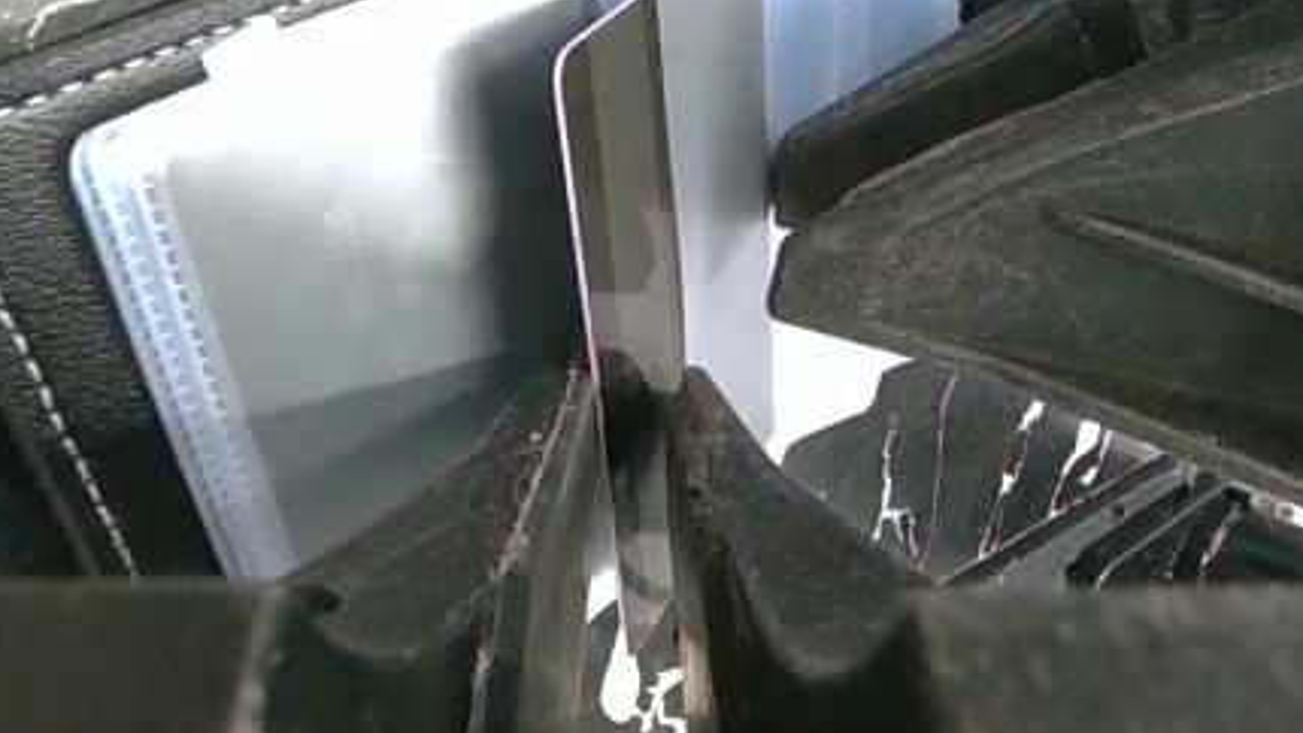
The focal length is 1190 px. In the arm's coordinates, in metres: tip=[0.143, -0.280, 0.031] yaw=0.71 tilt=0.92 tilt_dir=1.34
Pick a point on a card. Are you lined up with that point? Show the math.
Card: at (671, 162)
Spot straight below the gripper: (627, 395)
Offset right in the image ≈ 0.014 m
Offset up in the image ≈ 0.027 m
Image right, in the arm's axes = (cos(yaw), sin(yaw)) = (cos(0.71), sin(0.71)) = (0.758, 0.652)
Image up, in the arm's axes = (-sin(yaw), cos(yaw)) = (-0.652, 0.758)
Move = offset right × image right + offset up × image up = 0.014 × (0.758, 0.652) + 0.027 × (-0.652, 0.758) = (-0.007, 0.030) m
New position = tip + move = (0.143, -0.280) + (-0.007, 0.030) = (0.136, -0.250) m
Distance to move = √((-0.007)² + 0.030²) = 0.031 m
Lined up (within 0.02 m)? 0.031 ≥ 0.02, so no
